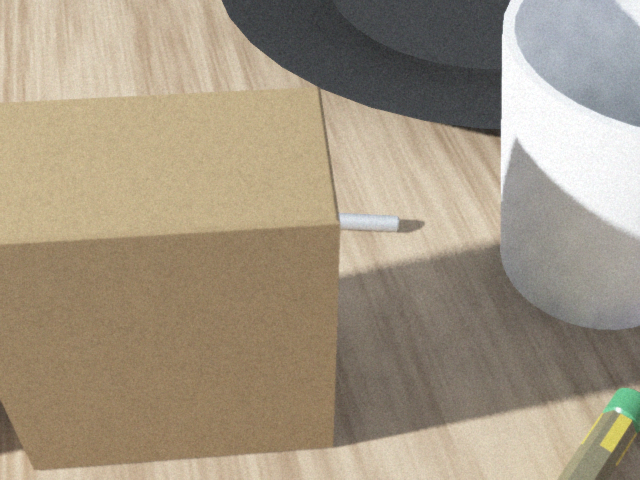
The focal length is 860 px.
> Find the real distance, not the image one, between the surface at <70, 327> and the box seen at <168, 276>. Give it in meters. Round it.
0.03
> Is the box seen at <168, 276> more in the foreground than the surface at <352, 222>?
yes
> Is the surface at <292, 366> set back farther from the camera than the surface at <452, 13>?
no
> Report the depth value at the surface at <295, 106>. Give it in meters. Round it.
0.20
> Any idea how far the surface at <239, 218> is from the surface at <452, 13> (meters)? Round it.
0.25
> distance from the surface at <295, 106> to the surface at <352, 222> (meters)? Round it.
0.10
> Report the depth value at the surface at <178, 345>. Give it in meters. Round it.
0.20
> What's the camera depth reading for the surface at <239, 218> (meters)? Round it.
0.18
